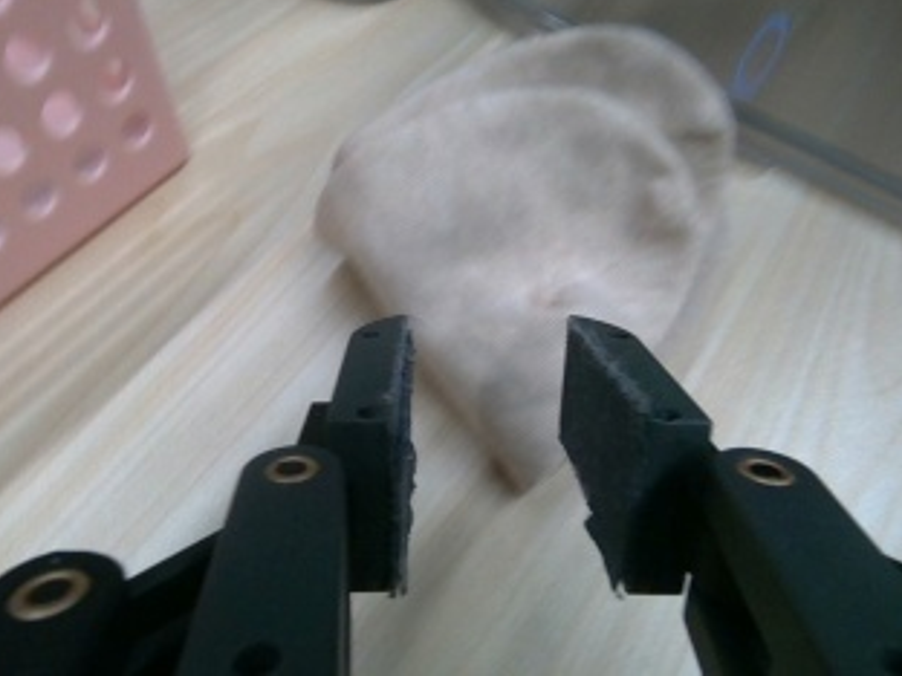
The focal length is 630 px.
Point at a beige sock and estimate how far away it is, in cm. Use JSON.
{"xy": [544, 226], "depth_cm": 14.2}
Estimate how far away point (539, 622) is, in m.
0.129
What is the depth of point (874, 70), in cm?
21.5
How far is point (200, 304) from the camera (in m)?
0.164
